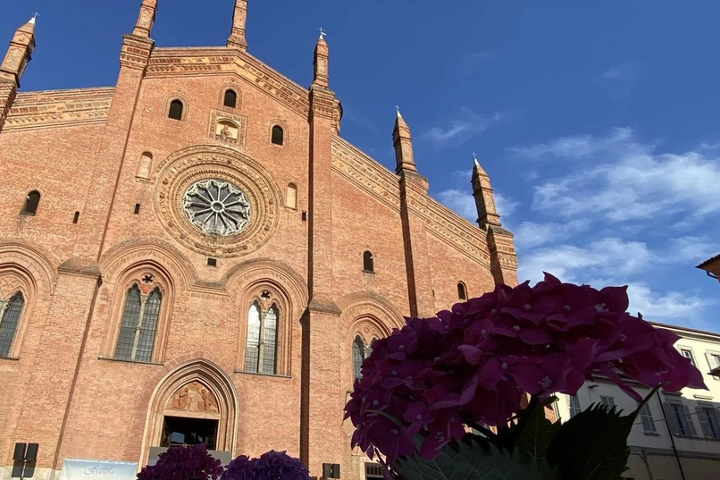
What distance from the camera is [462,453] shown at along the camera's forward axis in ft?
3.02

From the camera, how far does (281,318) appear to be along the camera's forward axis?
623 inches

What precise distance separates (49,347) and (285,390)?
632cm

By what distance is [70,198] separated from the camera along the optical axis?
1469 cm

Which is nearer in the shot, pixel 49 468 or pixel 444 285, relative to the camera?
pixel 49 468

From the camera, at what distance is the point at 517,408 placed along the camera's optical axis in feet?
3.19

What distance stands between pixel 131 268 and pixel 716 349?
2663cm

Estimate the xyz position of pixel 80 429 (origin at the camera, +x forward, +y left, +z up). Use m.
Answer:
(11.76, 6.81, -4.62)

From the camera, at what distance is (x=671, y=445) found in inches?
913

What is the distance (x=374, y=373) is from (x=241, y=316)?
14.7 meters

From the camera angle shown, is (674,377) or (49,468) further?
(49,468)

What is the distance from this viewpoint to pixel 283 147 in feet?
62.6

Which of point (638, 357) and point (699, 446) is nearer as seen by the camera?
point (638, 357)

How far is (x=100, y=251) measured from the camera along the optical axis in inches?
552

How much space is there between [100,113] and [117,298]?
6.57 metres

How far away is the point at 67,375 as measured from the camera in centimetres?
1173

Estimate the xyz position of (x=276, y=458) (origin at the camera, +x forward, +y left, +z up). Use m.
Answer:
(2.18, 0.36, -0.94)

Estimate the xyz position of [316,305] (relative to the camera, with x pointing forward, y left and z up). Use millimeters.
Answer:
(15549, 1359, -1953)

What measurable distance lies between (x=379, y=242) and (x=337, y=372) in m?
5.45

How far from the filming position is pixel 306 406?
14.2m

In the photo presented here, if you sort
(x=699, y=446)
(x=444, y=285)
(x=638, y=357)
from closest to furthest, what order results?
(x=638, y=357) < (x=444, y=285) < (x=699, y=446)

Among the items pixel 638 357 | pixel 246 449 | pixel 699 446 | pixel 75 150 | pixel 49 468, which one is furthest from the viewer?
pixel 699 446

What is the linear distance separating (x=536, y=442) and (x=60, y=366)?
13.5 meters
